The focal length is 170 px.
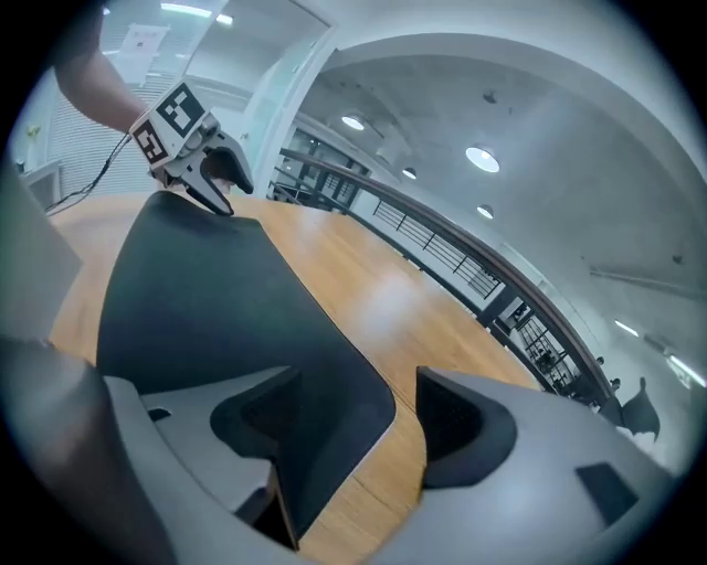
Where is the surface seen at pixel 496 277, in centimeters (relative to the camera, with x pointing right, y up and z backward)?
(56.2, 3.4, -56.8)

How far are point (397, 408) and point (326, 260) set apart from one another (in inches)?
10.56

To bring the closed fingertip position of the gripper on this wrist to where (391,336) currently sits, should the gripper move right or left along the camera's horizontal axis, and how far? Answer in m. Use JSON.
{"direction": "right", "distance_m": 0.056}

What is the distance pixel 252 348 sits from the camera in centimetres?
13.1

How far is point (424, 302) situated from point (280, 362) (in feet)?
1.150

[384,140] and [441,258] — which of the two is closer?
[384,140]

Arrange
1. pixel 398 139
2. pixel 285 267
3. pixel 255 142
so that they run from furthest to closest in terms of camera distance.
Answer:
1. pixel 398 139
2. pixel 255 142
3. pixel 285 267

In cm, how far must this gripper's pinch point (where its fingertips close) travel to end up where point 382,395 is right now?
8.6

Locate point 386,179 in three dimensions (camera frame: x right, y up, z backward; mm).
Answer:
(1026, 4007, -5607)

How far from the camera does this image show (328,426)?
4.36 inches

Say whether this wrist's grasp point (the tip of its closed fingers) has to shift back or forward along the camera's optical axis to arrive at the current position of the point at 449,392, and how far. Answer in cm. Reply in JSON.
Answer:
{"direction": "back", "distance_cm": 4.7}

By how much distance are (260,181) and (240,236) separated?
64.67 inches

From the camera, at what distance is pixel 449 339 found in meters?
0.316

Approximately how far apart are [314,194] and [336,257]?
1.100 metres

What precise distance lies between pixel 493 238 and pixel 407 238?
2972 mm

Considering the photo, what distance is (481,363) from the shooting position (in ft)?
0.987

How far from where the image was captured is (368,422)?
0.127 meters

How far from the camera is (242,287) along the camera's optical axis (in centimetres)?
17.5

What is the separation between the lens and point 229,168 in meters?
0.194

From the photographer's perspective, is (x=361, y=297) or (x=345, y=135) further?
(x=345, y=135)

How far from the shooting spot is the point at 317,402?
12.3 centimetres

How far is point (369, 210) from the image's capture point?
638.1 centimetres

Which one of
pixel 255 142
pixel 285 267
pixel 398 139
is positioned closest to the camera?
pixel 285 267

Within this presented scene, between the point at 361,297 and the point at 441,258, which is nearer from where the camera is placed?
the point at 361,297

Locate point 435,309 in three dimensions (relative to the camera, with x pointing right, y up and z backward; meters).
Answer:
(0.195, -0.060, -0.399)

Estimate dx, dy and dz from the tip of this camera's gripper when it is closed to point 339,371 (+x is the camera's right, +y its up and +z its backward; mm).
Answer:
(-12, -34, -51)

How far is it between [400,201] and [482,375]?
0.784 m
